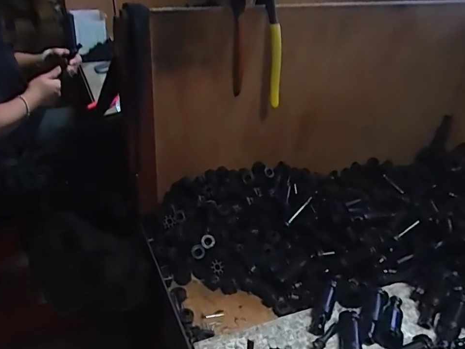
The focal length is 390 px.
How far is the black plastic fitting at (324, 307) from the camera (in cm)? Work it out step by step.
Opposite edges: (335, 280), (313, 334)
Real span ≈ 6.3 cm
Apparent span = √((335 − 313)² + (334 − 280)²) = 58 px
Distance from the camera = focal length × real span / apparent span = 390 × 6.3 / 58 = 42.4 cm
